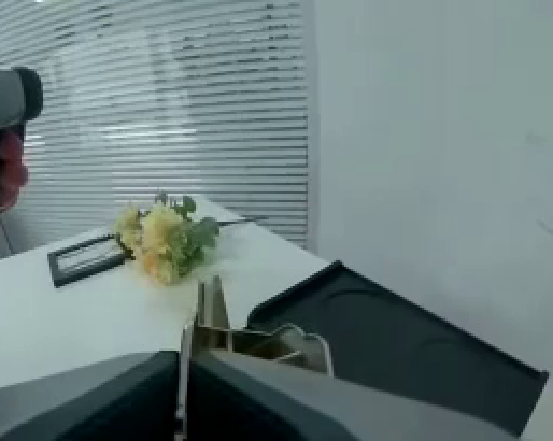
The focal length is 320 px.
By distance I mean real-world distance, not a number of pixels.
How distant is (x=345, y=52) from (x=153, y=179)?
60.7 cm

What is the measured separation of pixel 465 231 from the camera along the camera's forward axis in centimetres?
65.8

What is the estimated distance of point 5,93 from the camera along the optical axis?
9.4 centimetres

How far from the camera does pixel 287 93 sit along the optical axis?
0.760 metres

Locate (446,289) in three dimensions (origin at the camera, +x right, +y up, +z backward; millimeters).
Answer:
(386, -157, -736)

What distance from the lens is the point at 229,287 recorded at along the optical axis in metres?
0.498

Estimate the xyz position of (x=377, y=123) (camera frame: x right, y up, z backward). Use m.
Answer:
(0.234, 0.213, -0.732)

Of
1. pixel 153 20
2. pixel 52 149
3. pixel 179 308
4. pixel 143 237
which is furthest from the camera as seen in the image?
pixel 52 149

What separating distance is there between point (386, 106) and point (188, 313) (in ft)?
1.964

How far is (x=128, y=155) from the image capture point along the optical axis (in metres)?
0.846

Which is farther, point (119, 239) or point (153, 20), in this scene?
point (153, 20)

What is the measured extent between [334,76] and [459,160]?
1.032 ft

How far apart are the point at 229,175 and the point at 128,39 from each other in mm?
453

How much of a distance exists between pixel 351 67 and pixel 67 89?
0.760 m

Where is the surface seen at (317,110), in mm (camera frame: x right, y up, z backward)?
(104, 257, -763)

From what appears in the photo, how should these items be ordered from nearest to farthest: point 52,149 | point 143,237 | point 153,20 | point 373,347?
point 373,347
point 143,237
point 153,20
point 52,149

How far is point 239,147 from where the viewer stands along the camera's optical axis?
833mm

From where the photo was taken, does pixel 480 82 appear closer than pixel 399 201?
Yes

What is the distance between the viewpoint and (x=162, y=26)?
2.215ft

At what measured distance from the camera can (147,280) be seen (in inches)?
19.91

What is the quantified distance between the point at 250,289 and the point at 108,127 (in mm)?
642

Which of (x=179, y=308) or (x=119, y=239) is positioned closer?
(x=179, y=308)

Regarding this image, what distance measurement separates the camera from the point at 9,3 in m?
0.599
